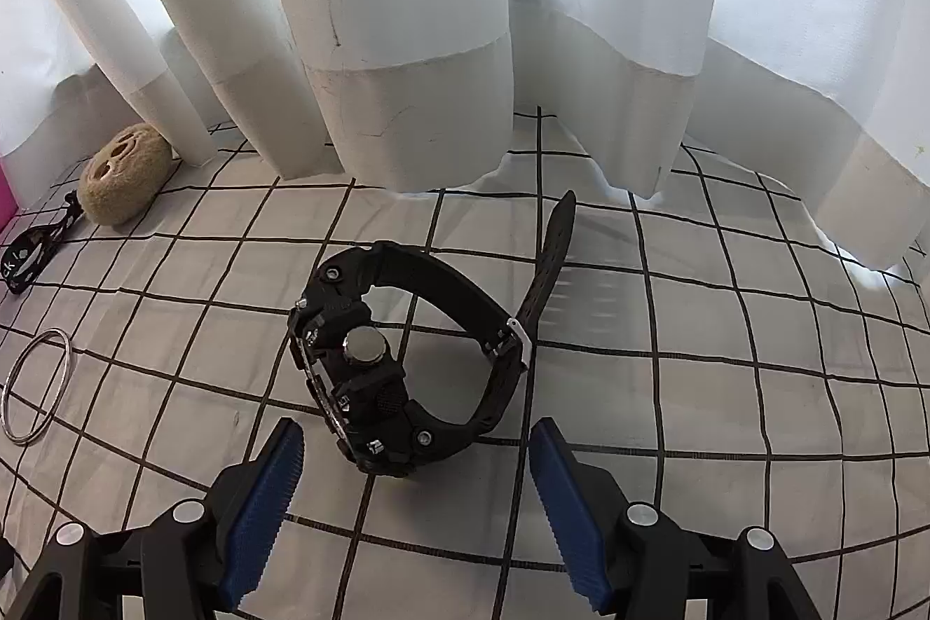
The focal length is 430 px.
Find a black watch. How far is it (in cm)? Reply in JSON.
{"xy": [385, 429], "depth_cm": 10.3}
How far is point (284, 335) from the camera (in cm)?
16.7
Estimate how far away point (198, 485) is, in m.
0.136
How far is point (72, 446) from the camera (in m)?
0.149
